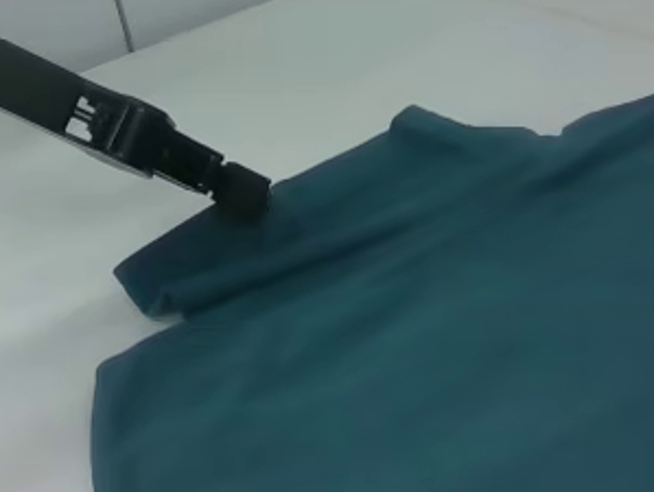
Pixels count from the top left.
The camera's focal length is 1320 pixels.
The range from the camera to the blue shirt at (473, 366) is 454 millimetres.
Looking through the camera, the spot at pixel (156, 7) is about 871 millimetres away.
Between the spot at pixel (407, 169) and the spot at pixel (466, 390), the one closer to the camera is the spot at pixel (466, 390).
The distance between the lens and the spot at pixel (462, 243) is 523 millimetres.
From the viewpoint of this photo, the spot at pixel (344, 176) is 607 millimetres away.
